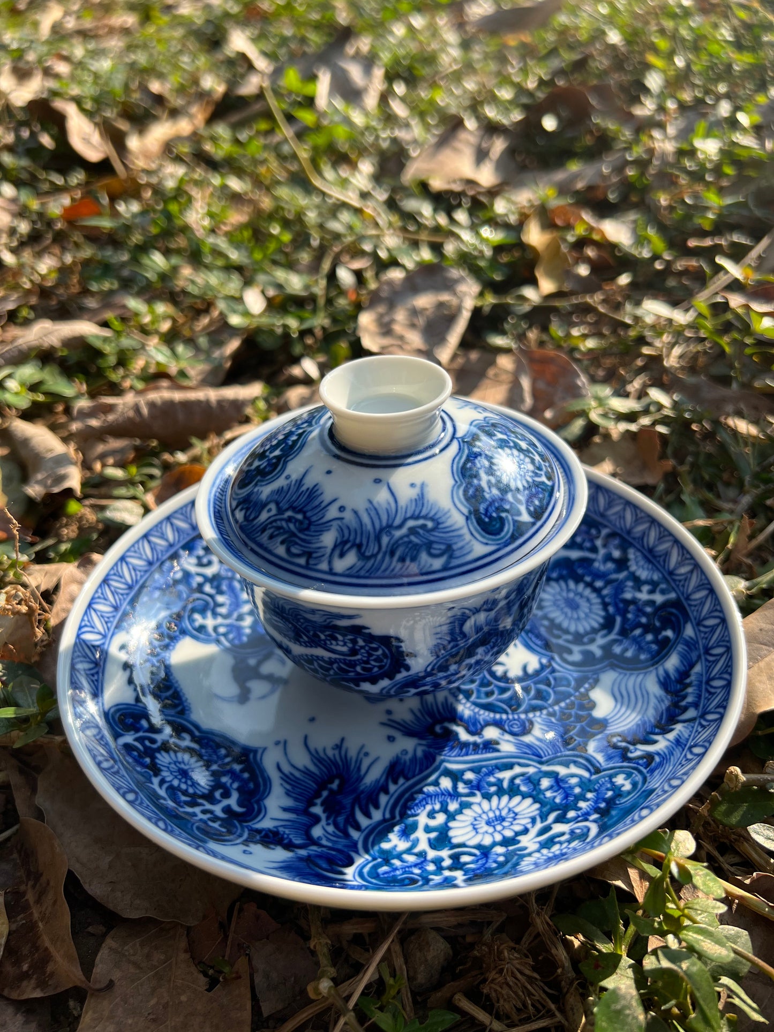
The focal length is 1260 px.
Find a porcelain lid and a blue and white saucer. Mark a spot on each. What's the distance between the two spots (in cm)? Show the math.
Porcelain lid: pixel (388, 486), depth: about 30.8 cm
Blue and white saucer: pixel (415, 756), depth: about 33.2 cm
Gap across the image: about 7.1 cm
Depth gap = 33.2 - 30.8 = 2.4 cm
Distance = sqrt(gap across the image^2 + depth gap^2) = sqrt(7.1^2 + 2.4^2) = 7.5 cm
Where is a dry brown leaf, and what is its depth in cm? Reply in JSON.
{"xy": [122, 853], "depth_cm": 33.7}
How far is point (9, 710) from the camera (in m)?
0.348
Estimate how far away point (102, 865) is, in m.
0.334
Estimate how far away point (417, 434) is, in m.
0.312
